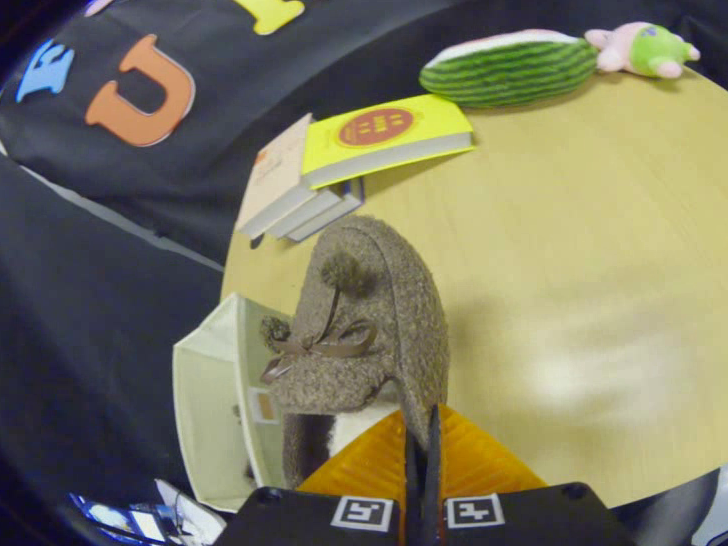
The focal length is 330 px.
the table near <670, 274> distance to camera = 8.7 inches.
depth of the watermelon plush near <508, 68> = 14.3 inches.
camera-to-storage box near <208, 414> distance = 15.5 inches.
depth to the point at <536, 109> = 16.9 inches.
the point at <538, 318> vs the point at <263, 183> nearer camera = The point at <538, 318>.
nearer item, the point at <520, 486> vs the point at <648, 211> = The point at <520, 486>.
the point at <612, 248> camera distance = 10.8 inches.
